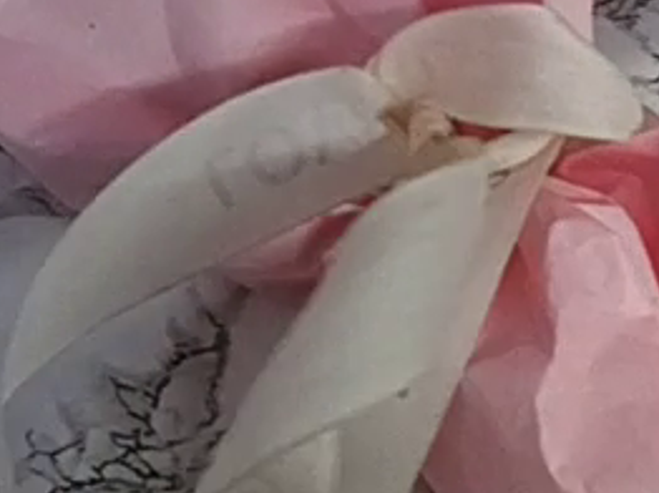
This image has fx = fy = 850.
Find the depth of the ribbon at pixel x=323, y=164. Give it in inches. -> 6.2 inches
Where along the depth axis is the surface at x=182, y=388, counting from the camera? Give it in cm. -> 20.0 centimetres
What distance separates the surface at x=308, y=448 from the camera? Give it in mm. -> 153 millimetres
